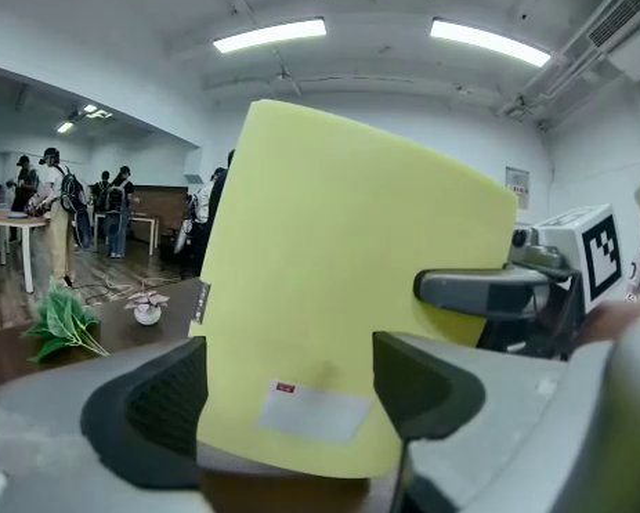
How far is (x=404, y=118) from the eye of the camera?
2.457 meters

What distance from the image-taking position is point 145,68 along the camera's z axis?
144.9 cm

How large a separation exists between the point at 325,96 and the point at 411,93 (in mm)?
1241

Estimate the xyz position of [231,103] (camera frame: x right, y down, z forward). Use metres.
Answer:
(-1.454, -2.629, 2.788)

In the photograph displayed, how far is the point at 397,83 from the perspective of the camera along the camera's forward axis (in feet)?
7.206

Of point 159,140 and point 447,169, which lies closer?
point 447,169

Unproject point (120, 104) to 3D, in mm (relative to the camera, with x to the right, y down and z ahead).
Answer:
(-2265, -1738, 1366)

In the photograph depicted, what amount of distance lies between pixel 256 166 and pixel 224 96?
401.6 cm

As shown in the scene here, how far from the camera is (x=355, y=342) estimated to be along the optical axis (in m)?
0.157

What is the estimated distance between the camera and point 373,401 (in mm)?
165

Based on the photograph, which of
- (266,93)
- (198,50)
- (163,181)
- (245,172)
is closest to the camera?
(245,172)

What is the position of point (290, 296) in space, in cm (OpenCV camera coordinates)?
(-2.0, 2.9, 14.9)

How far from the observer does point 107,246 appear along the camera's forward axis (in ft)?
9.497

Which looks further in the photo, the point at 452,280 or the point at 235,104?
the point at 235,104

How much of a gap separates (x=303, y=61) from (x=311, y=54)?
0.607ft

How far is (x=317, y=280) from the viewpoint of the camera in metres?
0.150

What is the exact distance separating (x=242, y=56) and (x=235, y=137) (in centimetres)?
126.8

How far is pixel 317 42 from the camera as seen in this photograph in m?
1.765

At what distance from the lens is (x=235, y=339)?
15.0cm

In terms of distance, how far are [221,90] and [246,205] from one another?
3.899m

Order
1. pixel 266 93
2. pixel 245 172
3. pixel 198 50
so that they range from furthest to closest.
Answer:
pixel 266 93
pixel 198 50
pixel 245 172

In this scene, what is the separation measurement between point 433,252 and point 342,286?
7.3 centimetres
